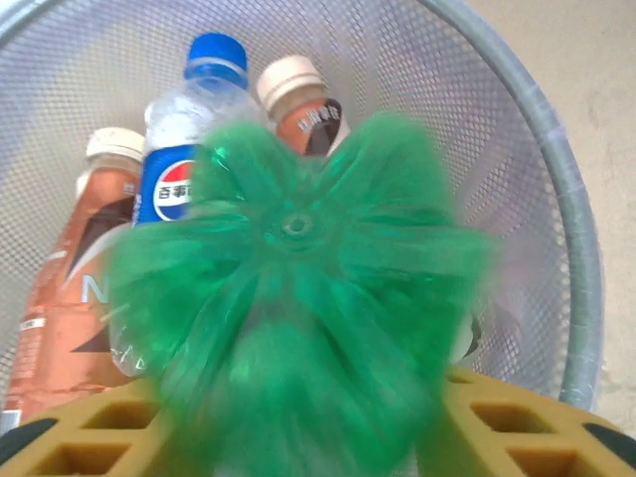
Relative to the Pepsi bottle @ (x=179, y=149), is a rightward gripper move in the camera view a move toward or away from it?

away from

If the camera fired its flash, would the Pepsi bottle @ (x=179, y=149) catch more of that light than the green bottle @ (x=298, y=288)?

no

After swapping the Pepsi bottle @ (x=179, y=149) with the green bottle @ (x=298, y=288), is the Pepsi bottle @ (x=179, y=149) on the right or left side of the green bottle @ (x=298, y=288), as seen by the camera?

right

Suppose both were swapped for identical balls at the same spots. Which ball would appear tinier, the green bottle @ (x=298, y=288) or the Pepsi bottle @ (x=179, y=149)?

the Pepsi bottle

